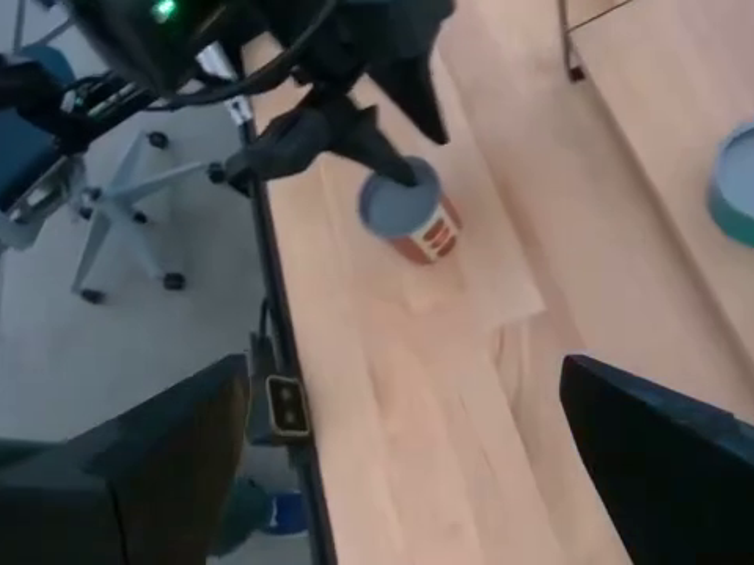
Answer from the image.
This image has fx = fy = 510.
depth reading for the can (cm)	35.4
